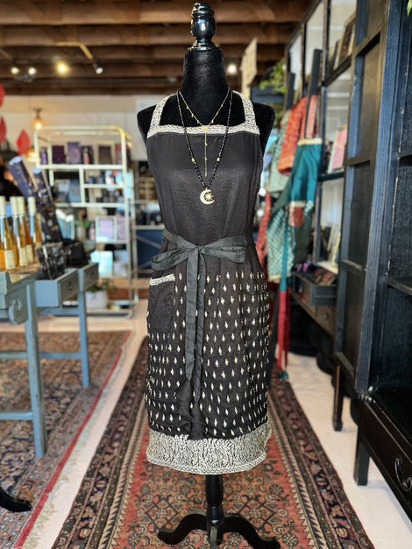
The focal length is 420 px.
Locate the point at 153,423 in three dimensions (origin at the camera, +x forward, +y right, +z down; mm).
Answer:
(1157, -145, 413)

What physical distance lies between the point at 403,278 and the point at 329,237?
0.97 m

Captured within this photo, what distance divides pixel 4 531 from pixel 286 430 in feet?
4.17

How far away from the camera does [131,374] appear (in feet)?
8.96

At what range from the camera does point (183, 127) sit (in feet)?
3.62

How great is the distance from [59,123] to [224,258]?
7.64 m

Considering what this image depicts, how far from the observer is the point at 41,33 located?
4.75 m

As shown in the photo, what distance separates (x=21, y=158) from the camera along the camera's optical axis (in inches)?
82.0

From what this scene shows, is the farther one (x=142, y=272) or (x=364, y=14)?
(x=142, y=272)

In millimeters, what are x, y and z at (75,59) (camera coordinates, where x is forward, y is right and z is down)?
(5435, -1690, -2788)

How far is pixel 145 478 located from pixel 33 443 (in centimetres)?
63

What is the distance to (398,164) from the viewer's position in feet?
4.68

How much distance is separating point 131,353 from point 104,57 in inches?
162

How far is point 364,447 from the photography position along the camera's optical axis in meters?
1.63

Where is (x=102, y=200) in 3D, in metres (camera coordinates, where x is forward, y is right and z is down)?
(5.01, -1.25, -0.88)

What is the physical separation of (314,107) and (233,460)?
1.85 m

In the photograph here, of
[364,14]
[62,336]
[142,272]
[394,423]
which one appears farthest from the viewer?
[142,272]

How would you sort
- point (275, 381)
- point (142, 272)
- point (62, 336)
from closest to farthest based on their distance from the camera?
1. point (275, 381)
2. point (62, 336)
3. point (142, 272)

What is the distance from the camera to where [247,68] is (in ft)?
10.4

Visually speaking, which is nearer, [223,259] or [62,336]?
[223,259]

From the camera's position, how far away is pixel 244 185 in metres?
1.08

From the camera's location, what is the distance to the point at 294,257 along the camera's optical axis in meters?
2.39
